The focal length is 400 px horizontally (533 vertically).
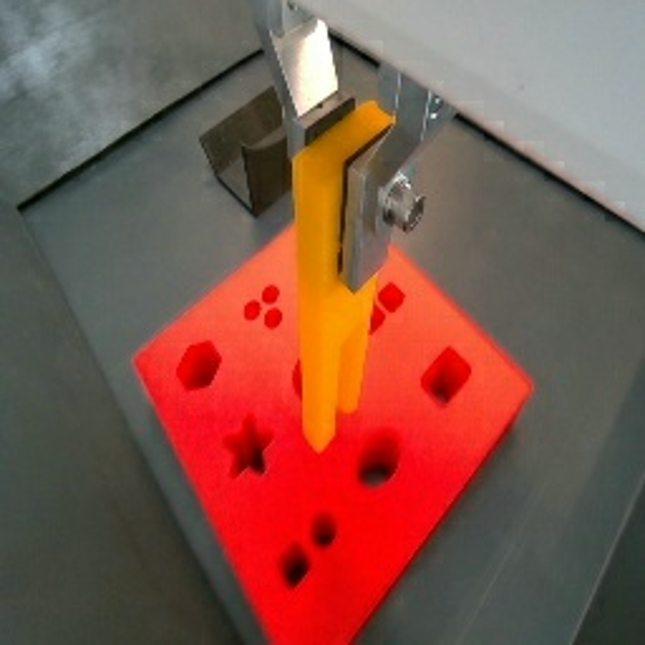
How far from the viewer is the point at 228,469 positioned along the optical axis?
0.283 m

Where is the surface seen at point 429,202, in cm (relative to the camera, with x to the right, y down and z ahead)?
(13.6, -10.9, 46.7)

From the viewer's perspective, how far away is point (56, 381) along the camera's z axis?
0.335 meters

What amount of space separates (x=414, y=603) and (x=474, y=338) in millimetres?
159

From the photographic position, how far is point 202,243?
0.456 m

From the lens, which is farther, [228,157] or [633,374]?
[228,157]

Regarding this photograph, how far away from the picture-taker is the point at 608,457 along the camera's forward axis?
32.2cm

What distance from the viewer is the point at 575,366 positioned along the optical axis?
36.1 centimetres

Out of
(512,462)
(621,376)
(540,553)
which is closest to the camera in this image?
(540,553)

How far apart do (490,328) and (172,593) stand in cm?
32.2

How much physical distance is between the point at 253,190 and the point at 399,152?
35.9cm

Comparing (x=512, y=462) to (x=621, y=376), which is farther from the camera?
(x=621, y=376)

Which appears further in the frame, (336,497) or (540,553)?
(540,553)

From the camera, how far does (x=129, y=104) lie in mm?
547

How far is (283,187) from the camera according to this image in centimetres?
47.9

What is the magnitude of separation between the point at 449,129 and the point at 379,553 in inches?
17.18

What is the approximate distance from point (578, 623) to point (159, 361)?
343 mm

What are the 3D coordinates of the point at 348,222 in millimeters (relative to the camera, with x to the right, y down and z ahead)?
(10, -24, 121)

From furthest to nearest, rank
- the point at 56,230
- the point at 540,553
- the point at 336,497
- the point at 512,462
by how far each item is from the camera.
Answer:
1. the point at 56,230
2. the point at 512,462
3. the point at 540,553
4. the point at 336,497

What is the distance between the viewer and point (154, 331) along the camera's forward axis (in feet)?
1.320

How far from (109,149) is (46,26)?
12.9 centimetres

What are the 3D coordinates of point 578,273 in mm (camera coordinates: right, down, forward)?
(276, -41, 410)

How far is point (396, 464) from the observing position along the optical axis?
29.3cm
